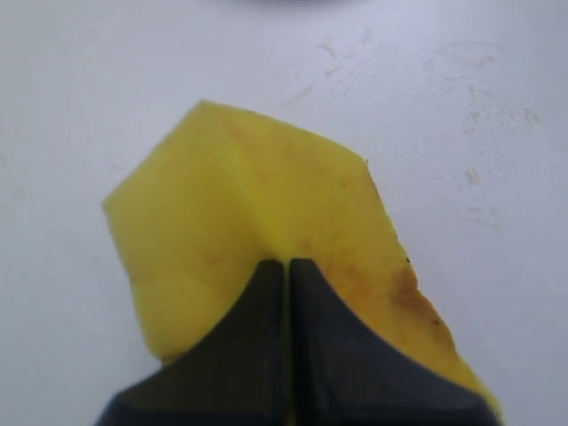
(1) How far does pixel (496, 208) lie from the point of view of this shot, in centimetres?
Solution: 24.4 cm
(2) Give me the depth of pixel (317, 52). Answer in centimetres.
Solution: 27.9 cm
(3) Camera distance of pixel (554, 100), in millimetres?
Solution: 253 mm
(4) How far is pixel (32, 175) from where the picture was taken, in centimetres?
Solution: 28.5 cm
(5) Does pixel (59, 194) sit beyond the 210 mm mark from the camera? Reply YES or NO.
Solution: YES
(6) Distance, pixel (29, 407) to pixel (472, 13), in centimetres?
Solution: 35.0 cm
